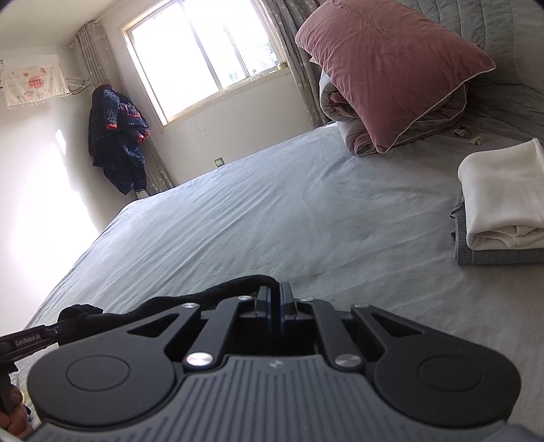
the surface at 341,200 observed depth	541 mm
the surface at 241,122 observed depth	2252 mm
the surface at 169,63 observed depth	2053 mm
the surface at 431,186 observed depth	435 mm
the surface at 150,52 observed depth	1974 mm
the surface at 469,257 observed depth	254 mm
